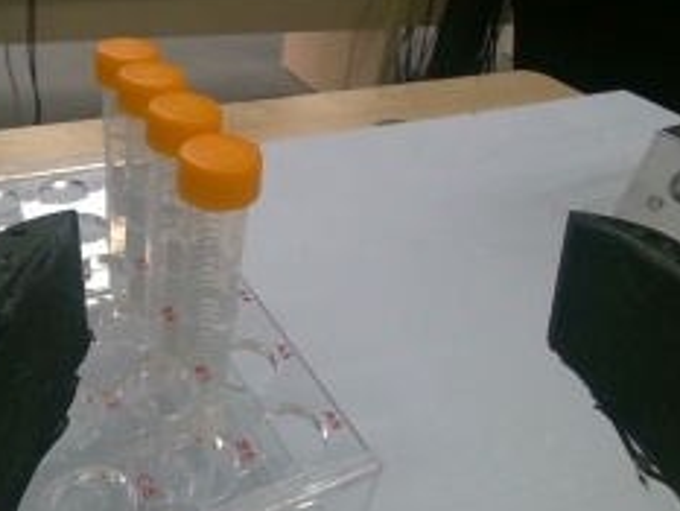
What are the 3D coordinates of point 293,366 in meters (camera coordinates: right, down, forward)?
(-0.013, 0.030, 0.170)

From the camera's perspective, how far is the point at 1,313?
0.069 m

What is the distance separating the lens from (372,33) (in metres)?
1.820

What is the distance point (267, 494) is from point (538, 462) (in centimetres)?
14.9

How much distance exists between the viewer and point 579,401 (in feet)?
0.936

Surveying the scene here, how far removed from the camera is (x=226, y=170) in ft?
0.474

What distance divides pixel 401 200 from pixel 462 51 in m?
1.256

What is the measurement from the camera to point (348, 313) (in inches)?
11.76

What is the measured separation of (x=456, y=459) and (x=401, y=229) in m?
0.150

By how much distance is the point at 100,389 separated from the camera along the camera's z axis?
0.494 ft

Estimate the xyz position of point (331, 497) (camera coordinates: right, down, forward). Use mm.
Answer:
(-2, 56, 149)

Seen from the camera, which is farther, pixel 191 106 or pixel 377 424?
pixel 377 424

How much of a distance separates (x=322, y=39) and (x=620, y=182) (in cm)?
178.8

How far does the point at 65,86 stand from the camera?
1915 mm

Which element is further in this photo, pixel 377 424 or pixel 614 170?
pixel 614 170

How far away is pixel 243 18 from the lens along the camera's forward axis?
1.565m
